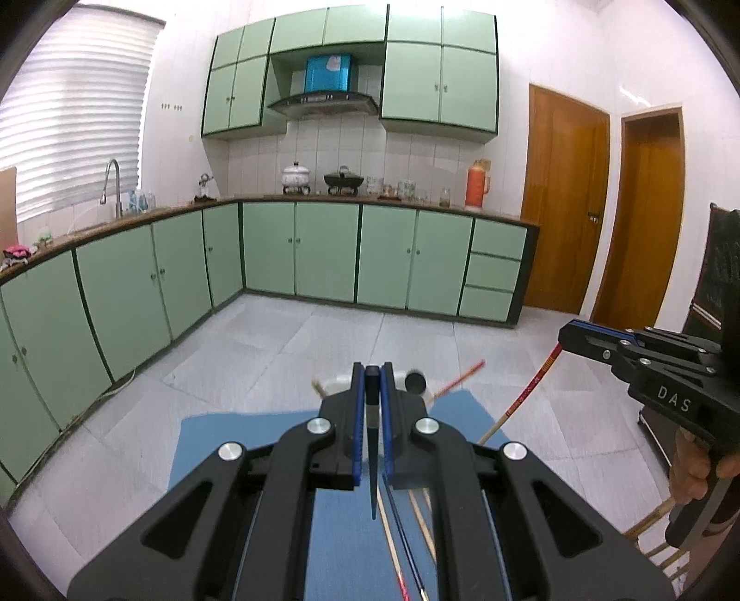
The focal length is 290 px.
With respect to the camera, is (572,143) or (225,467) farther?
(572,143)

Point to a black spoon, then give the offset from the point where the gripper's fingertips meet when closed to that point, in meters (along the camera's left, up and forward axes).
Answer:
(415, 382), offset (-0.064, -0.080, 0.269)

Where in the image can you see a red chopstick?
(459, 380)

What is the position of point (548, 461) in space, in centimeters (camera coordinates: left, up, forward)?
(-72.7, -65.0, 86.5)

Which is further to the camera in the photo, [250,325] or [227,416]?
[250,325]

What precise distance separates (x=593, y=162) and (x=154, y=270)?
10.938 ft

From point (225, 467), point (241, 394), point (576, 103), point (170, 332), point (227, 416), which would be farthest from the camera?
point (576, 103)

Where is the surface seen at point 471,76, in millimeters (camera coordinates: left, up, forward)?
(-662, 1497, 1344)

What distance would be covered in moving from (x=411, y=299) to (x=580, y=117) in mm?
2277

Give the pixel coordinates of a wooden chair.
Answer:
[650,521]

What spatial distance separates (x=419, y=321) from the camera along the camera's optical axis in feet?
6.41

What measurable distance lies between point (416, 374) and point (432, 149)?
2133mm

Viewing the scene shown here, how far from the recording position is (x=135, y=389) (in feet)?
3.30

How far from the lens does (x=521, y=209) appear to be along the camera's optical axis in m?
2.05

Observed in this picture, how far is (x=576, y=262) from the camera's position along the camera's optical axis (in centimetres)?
211.3

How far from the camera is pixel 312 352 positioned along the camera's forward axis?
59.68 inches

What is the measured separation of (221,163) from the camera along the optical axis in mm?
2183

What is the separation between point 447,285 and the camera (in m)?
1.87

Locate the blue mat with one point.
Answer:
[215, 440]

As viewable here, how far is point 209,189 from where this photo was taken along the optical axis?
2073 mm

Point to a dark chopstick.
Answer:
(373, 463)

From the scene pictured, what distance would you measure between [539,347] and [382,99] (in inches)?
78.16
